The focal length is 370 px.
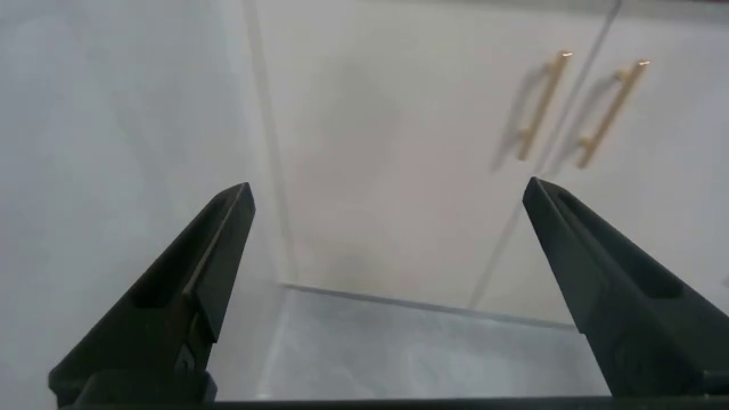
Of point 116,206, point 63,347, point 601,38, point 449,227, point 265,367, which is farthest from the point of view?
point 265,367

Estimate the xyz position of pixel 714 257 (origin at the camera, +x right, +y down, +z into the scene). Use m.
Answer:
(0.619, 0.087, 0.637)

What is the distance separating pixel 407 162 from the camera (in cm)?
56.5

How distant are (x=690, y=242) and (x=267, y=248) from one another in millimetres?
743

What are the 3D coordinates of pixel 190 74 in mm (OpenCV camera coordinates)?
(-182, -143, 391)

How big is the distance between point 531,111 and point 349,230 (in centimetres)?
36.1

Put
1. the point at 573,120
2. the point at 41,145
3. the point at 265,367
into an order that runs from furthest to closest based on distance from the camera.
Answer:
1. the point at 265,367
2. the point at 573,120
3. the point at 41,145

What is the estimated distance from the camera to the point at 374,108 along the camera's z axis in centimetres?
50.8

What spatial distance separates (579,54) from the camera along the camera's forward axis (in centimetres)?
42.8

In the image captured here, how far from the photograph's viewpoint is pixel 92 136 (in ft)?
0.908

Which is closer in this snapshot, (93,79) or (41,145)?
(41,145)

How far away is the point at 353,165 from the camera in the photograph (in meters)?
0.582

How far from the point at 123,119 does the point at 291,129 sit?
10.34 inches

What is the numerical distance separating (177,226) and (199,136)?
10.6 centimetres

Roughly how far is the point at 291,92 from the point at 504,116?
0.952 feet

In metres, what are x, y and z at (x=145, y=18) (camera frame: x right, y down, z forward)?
(-0.186, -0.163, 0.315)

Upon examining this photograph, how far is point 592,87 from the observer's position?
1.485ft

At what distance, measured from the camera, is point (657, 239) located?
622 mm

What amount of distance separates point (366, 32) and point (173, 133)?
9.68 inches

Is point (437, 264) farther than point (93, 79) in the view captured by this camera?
Yes

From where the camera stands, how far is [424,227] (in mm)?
660

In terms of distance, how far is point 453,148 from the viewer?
1.766ft

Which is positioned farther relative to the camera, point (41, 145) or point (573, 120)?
point (573, 120)
